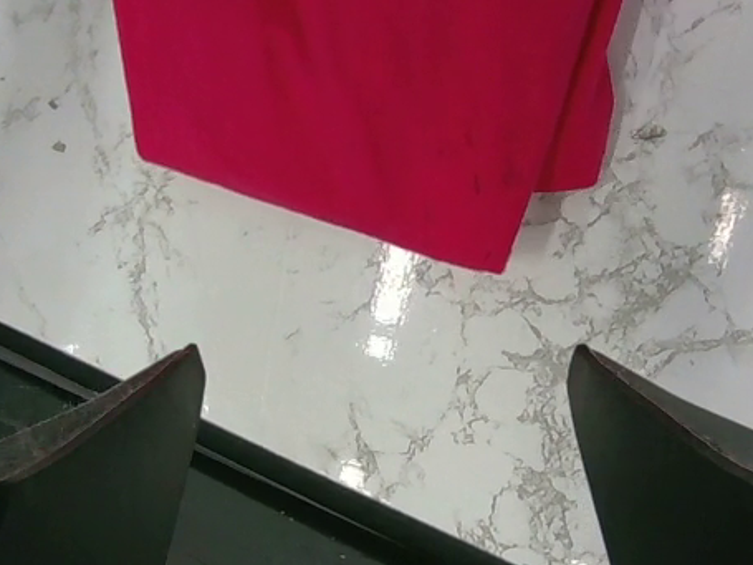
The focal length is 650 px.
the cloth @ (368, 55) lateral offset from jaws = left 0.3 inches
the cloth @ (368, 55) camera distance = 11.2 inches
